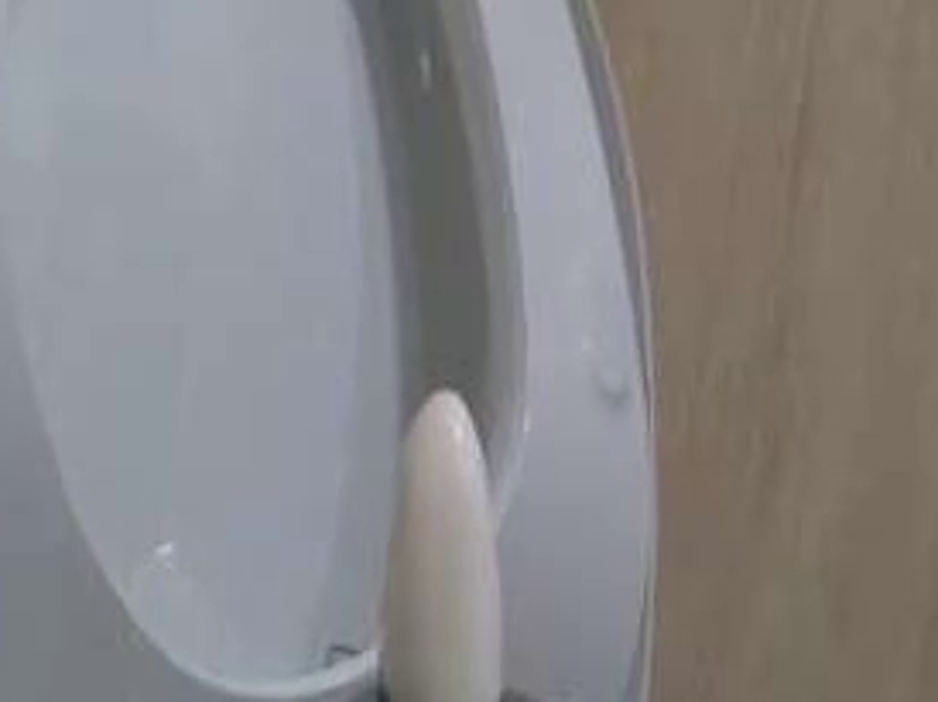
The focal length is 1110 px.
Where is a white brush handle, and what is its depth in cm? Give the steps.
Pixel: (439, 597)
Edge pixels: (385, 628), (501, 628)
Apparent size = 501 - 385 = 116 px
Physical size ≈ 2.0 cm
Distance = focal length * physical size / apparent size = 1110 * 2.0 / 116 = 19.1 cm
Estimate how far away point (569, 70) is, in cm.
47.3
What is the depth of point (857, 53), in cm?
78.4
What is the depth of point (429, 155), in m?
0.451
